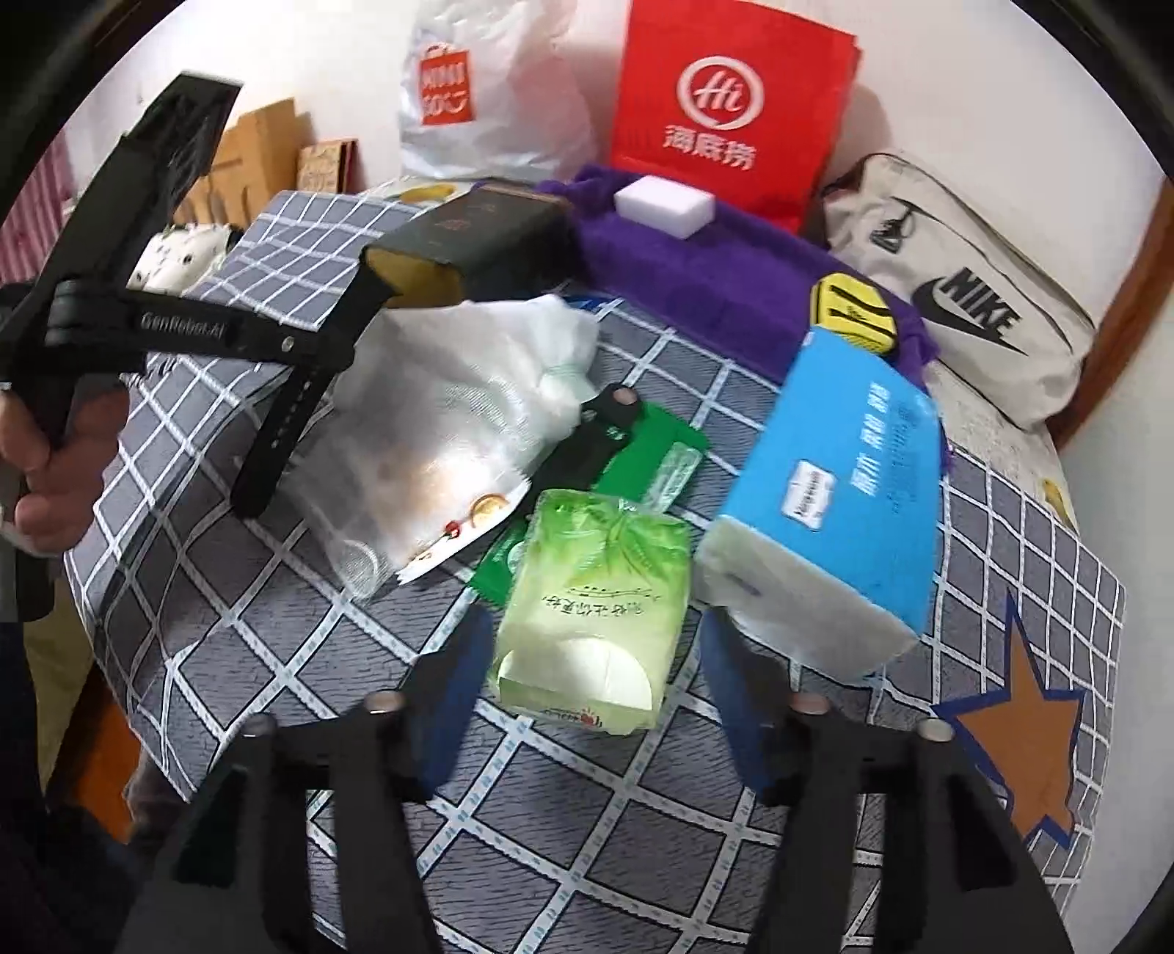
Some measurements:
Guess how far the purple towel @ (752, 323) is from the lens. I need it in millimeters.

Approximately 247 millimeters.

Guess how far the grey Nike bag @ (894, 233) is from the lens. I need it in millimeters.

Approximately 308 millimeters.

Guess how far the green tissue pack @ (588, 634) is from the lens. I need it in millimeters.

Approximately 131 millimeters.

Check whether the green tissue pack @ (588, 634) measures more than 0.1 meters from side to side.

No.

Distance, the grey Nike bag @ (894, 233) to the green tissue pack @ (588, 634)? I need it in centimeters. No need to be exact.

Approximately 45 centimeters.

